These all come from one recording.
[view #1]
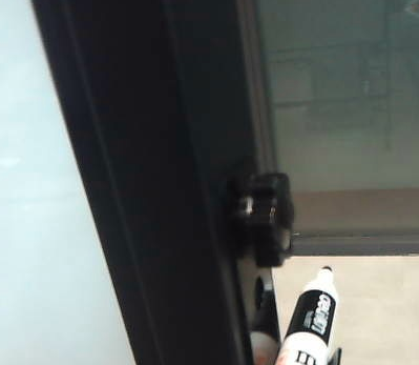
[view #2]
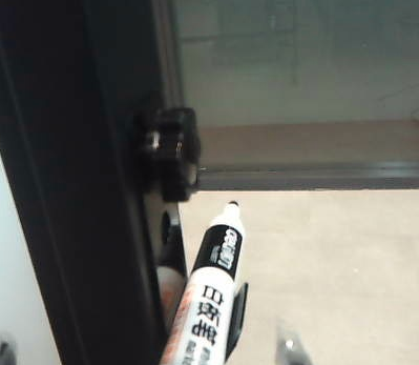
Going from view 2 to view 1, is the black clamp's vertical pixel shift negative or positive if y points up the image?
Negative.
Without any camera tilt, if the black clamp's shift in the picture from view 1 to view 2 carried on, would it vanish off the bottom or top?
Top.
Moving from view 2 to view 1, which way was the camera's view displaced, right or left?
Left.
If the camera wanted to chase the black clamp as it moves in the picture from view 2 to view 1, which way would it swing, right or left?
Right.
